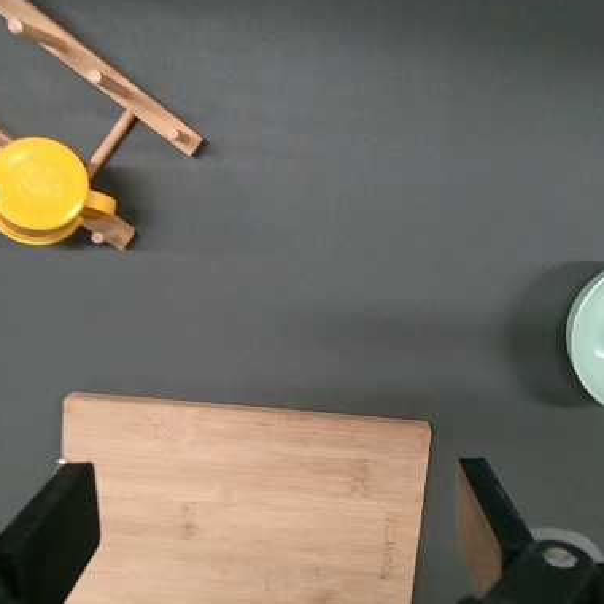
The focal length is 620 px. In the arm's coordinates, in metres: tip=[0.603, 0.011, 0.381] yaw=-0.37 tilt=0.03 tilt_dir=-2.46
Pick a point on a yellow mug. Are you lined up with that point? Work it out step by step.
Yellow mug: at (38, 196)
Where the gripper would land: (312, 289)
Error right in the picture ≈ -0.188 m
Error up in the picture ≈ 0.085 m
Picture right, in the arm's axes = (cos(yaw), sin(yaw)) = (cos(-0.37), sin(-0.37)) = (0.932, -0.362)
Picture up, in the arm's axes = (-sin(yaw), cos(yaw)) = (0.362, 0.932)
Move = error right × picture right + error up × picture up = -0.188 × (0.932, -0.362) + 0.085 × (0.362, 0.932) = (-0.144, 0.147) m
New position = tip + move = (0.603, 0.011) + (-0.144, 0.147) = (0.459, 0.158) m
Length of the move = √((-0.144)² + 0.147²) = 0.206 m
Lined up (within 0.02 m)? 0.206 ≥ 0.02, so no
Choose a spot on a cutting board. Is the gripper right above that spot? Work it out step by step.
Cutting board: at (258, 523)
Where the gripper would land: (312, 289)
Error right in the picture ≈ -0.053 m
Error up in the picture ≈ -0.215 m
Picture right, in the arm's axes = (cos(yaw), sin(yaw)) = (cos(-0.37), sin(-0.37)) = (0.932, -0.362)
Picture up, in the arm's axes = (-sin(yaw), cos(yaw)) = (0.362, 0.932)
Move = error right × picture right + error up × picture up = -0.053 × (0.932, -0.362) + (-0.215) × (0.362, 0.932) = (-0.127, -0.181) m
New position = tip + move = (0.603, 0.011) + (-0.127, -0.181) = (0.476, -0.170) m
Length of the move = √((-0.127)² + (-0.181)²) = 0.221 m
Lined up (within 0.02 m)? 0.221 ≥ 0.02, so no
